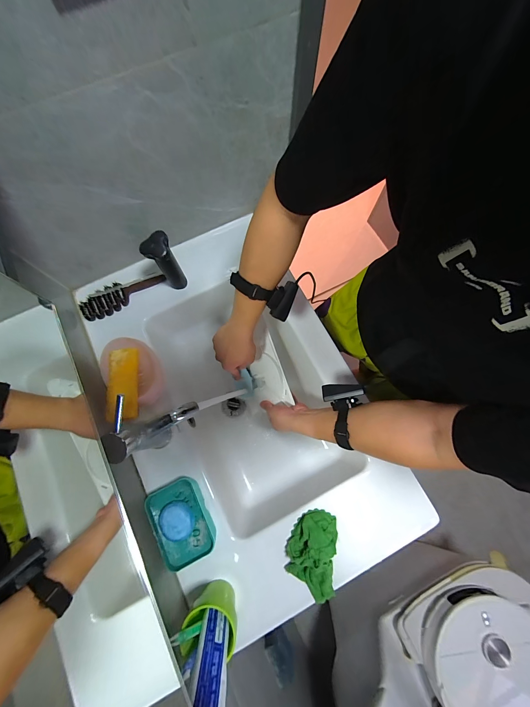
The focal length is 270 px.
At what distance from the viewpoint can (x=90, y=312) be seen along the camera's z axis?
609mm

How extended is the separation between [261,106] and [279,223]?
0.267 metres

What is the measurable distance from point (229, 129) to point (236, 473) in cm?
70.3

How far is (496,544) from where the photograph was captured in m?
1.193

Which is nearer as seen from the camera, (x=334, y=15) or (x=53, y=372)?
(x=334, y=15)

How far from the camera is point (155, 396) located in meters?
0.564

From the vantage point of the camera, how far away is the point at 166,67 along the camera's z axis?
374 mm

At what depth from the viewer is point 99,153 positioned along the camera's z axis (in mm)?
421

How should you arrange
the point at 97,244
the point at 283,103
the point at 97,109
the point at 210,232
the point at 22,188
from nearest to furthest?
the point at 97,109
the point at 22,188
the point at 283,103
the point at 97,244
the point at 210,232

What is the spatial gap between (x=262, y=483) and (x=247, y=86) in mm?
763

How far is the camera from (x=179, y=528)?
18.81 inches

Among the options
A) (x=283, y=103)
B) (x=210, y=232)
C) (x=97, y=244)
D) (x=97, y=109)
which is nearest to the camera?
(x=97, y=109)

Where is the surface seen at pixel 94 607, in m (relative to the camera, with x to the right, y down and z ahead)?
(-0.303, 0.451, 0.484)

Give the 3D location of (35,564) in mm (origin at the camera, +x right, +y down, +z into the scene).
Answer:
(-338, 310, 400)

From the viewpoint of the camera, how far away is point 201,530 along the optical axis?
501 mm

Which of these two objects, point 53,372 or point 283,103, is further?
point 53,372

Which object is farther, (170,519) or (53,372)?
(53,372)

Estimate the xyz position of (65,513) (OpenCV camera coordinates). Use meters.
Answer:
(-0.399, 0.320, 0.545)

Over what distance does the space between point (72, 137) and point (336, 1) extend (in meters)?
0.429

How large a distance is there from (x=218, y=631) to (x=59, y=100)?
77.2cm

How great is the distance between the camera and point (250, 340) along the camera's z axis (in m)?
0.528

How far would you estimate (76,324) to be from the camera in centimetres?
60.6

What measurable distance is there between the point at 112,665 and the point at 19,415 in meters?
0.447
